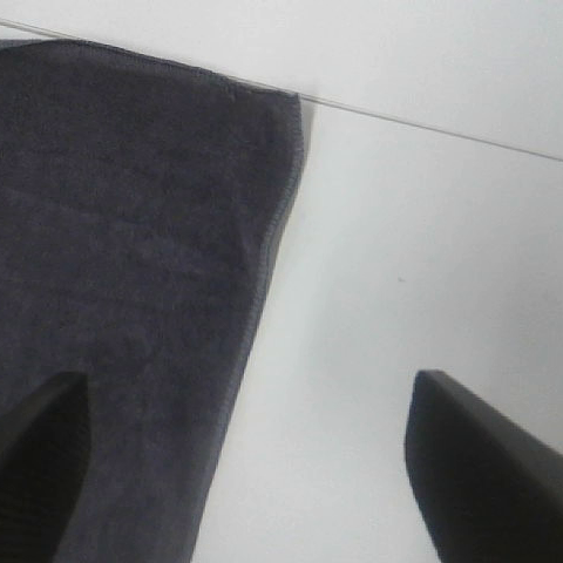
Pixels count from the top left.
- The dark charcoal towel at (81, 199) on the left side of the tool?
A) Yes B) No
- A
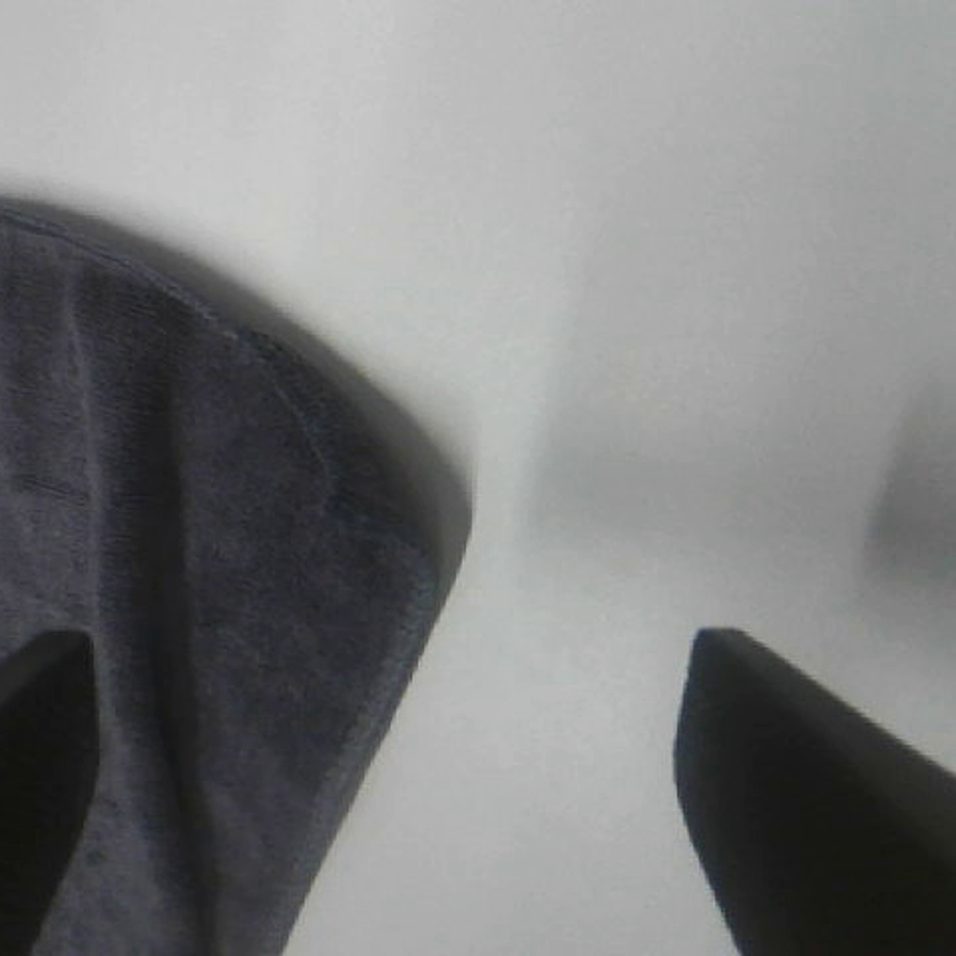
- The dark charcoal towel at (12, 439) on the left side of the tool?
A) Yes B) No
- A
